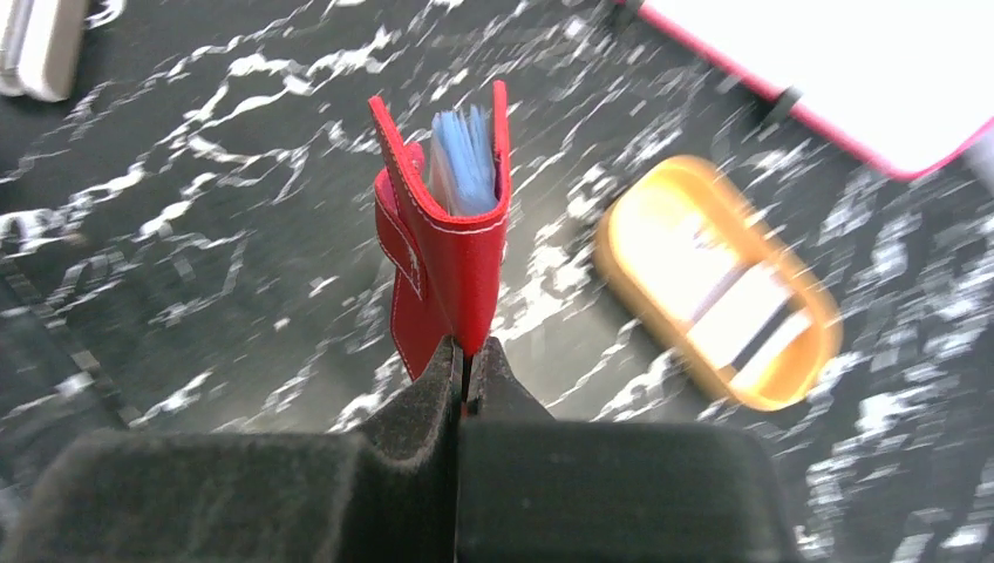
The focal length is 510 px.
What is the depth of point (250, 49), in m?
0.346
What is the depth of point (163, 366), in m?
0.302
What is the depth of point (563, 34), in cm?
40.8
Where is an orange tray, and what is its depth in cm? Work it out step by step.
Position in the image: (657, 224)
Edges: (629, 189), (808, 389)
Apparent span = √((808 - 629)² + (389 - 189)²) = 268 px
Physical span ≈ 19.1 cm
Distance from the camera = focal length × physical span / apparent span = 510 × 19.1 / 268 = 36.3 cm
